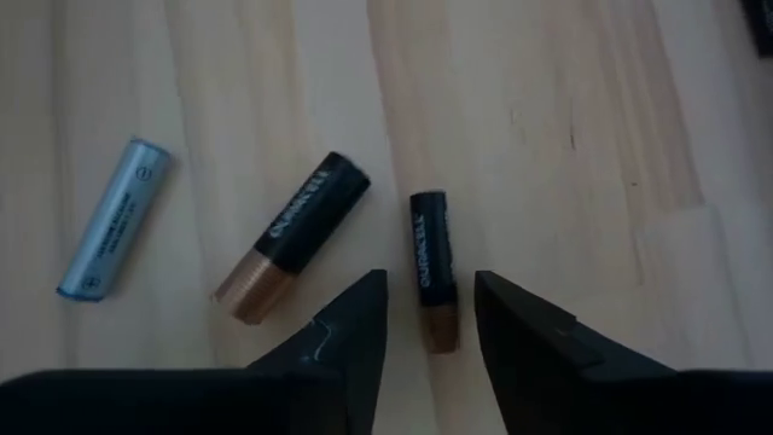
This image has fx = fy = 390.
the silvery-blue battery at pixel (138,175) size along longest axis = 4.3 cm
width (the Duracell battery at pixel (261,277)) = 1.3 cm
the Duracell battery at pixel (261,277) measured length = 4.8 cm
